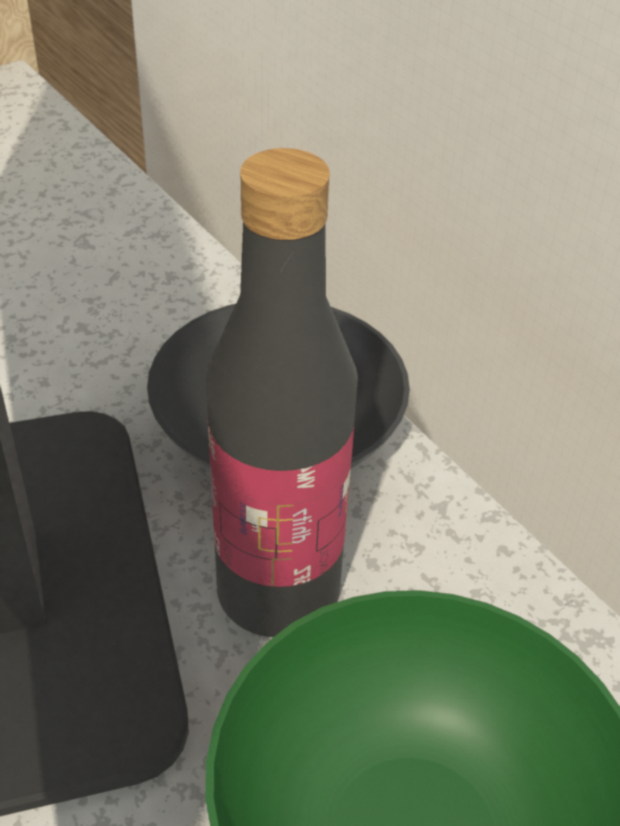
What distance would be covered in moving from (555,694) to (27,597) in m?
0.230

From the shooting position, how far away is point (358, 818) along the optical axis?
43.8 cm

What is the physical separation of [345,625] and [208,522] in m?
0.121

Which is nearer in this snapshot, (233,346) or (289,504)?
(233,346)

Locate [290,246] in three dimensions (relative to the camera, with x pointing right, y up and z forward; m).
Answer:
(-0.007, 0.056, 0.367)

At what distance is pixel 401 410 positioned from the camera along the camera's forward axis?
557 millimetres

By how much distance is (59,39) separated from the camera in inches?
89.54

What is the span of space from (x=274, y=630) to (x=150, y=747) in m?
0.079

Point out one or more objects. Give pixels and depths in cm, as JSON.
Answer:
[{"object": "bottle", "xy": [280, 406], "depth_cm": 40.2}]

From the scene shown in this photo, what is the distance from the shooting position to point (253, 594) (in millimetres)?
483

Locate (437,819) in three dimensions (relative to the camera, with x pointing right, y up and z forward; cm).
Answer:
(5.2, -16.5, 43.9)

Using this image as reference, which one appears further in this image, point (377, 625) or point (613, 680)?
point (613, 680)

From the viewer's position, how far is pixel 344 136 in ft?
2.482

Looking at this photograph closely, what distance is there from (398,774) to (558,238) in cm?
31.8

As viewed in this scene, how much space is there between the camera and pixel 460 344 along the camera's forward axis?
2.424ft

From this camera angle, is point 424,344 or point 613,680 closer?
point 613,680

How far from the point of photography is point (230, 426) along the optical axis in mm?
415

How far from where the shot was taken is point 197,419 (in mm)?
591
